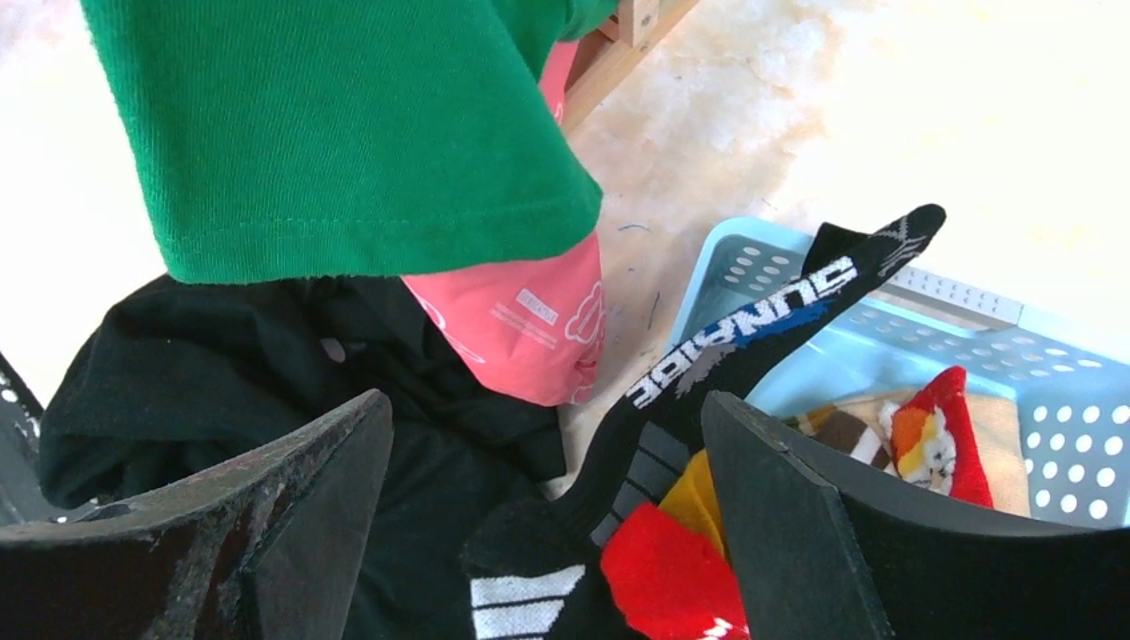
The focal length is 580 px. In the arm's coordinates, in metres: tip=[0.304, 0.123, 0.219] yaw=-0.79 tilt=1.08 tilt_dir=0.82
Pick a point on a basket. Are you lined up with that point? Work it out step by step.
Basket: pixel (1013, 360)
Where the gripper would land if lowered straight down: (580, 428)
Offset right in the image ≈ 0.224 m
Offset up in the image ≈ 0.033 m
Image right, in the arm's axes = (cos(yaw), sin(yaw)) = (cos(-0.79), sin(-0.79)) = (0.704, -0.710)
Image up, in the arm's axes = (-sin(yaw), cos(yaw)) = (0.710, 0.704)
Move = offset right × image right + offset up × image up = 0.224 × (0.704, -0.710) + 0.033 × (0.710, 0.704) = (0.181, -0.136) m
Target = tip + move = (0.304, 0.123) + (0.181, -0.136) = (0.485, -0.013) m
Distance to move = √(0.181² + (-0.136)²) = 0.226 m
Lined up (within 0.02 m)? 0.226 ≥ 0.02, so no
